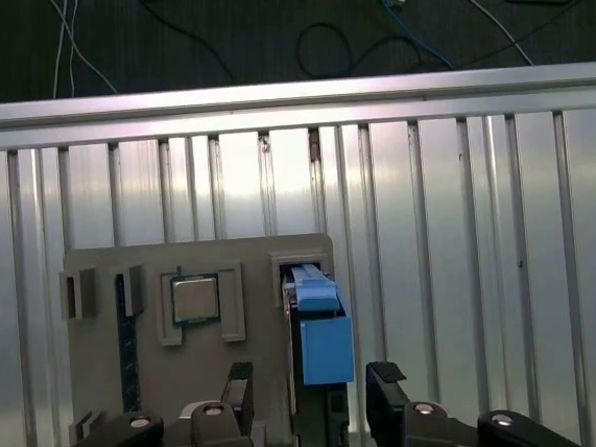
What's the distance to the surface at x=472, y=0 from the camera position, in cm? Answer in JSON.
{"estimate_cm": 119.7}
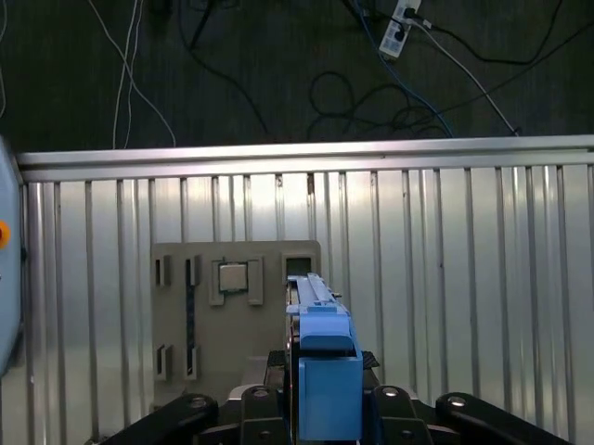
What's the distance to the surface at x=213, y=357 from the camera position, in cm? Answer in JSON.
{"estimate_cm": 44.9}
